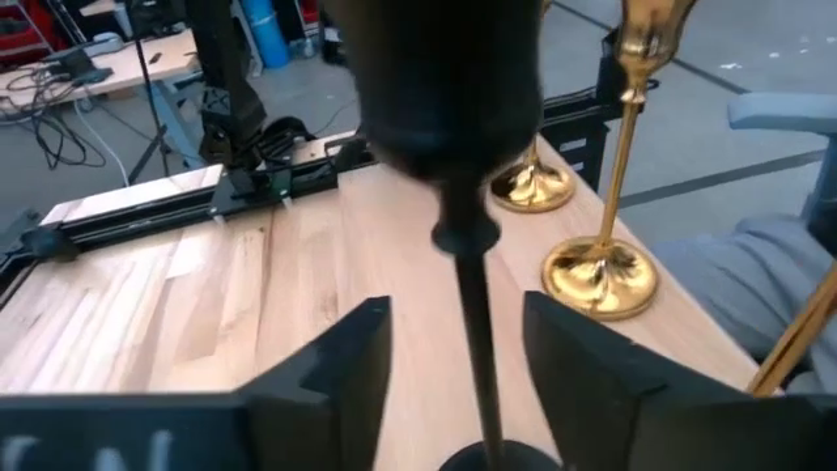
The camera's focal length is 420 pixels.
1. Does the brass candle stick holder at pixel <532, 187> lie on the left-hand or right-hand side of the gripper?
Right
2. Distance of the brass candle stick holder at pixel <532, 187> from the lens?
32.7 cm
